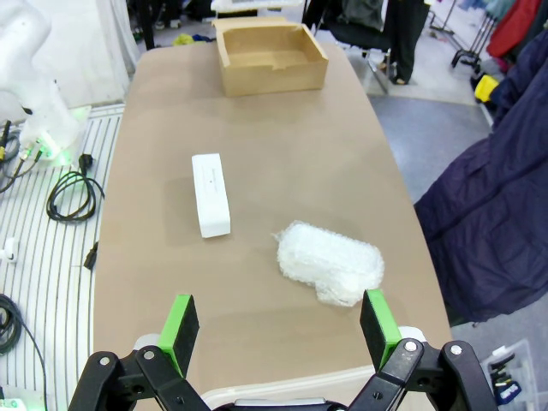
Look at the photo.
Please tell me the depth of the spot at pixel (78, 325) as seen from the camera. Round it.
53 centimeters

If you stretched a string from the spot at pixel (443, 212) straight to the spot at pixel (332, 191), how long would it be? Round it.
28 centimeters

Say which is nearer to the lens: the spot at pixel (318, 210) or the spot at pixel (80, 65).
the spot at pixel (318, 210)

Guess how far the spot at pixel (238, 207) is from the lens. Round it.
55 centimeters

Which object, the spot at pixel (332, 191) or the spot at pixel (461, 40), has more distance to the camera?
the spot at pixel (461, 40)

